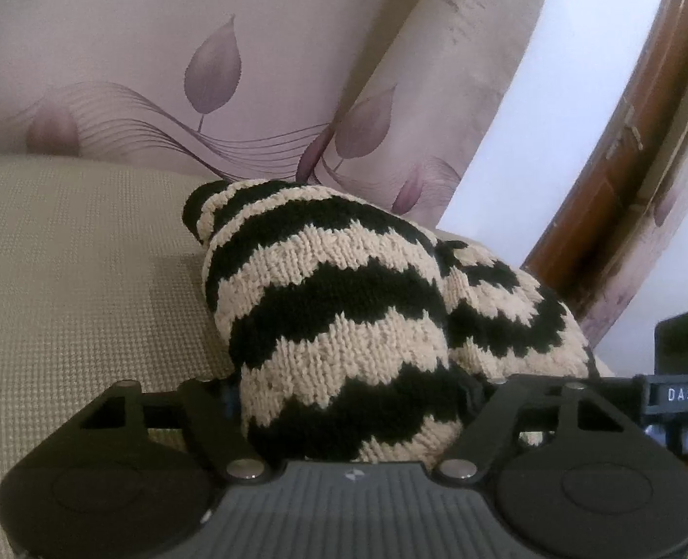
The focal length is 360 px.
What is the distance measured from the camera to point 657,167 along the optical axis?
81.2 centimetres

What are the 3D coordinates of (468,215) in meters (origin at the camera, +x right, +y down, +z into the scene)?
(0.216, -0.111, 0.608)

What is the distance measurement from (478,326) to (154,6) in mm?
322

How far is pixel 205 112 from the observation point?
0.295m

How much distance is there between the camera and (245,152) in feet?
1.121

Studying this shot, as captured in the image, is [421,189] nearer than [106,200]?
No

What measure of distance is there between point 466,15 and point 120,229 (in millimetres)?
405

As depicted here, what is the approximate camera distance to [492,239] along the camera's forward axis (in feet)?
2.281

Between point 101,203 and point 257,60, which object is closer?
point 101,203

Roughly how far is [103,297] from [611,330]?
1.609 meters

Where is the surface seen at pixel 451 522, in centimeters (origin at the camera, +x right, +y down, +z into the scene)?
(1.7, 3.9, 4.7)

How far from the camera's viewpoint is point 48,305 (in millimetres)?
140

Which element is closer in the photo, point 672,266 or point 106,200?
point 106,200

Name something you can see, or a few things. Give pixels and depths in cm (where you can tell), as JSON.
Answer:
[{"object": "black-and-cream striped knit garment", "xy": [358, 303]}, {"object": "leaf-print backrest", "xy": [130, 50], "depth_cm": 21.9}, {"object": "beige woven cushion", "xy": [81, 264], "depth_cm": 17.0}]

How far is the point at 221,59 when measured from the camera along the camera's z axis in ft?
0.883

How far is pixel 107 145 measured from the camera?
260mm

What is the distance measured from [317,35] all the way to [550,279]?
969mm

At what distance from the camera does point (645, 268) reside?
99.4 cm
